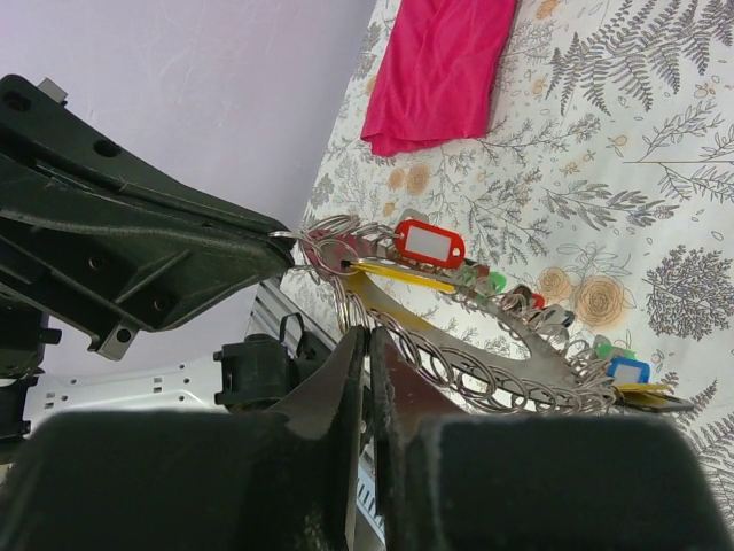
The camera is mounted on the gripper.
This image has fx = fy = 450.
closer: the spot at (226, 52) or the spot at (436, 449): The spot at (436, 449)
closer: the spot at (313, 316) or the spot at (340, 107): The spot at (313, 316)
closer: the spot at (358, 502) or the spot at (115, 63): The spot at (358, 502)
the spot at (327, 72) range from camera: 0.75 meters
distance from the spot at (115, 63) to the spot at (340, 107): 0.34 meters
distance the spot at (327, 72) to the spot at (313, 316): 0.41 meters
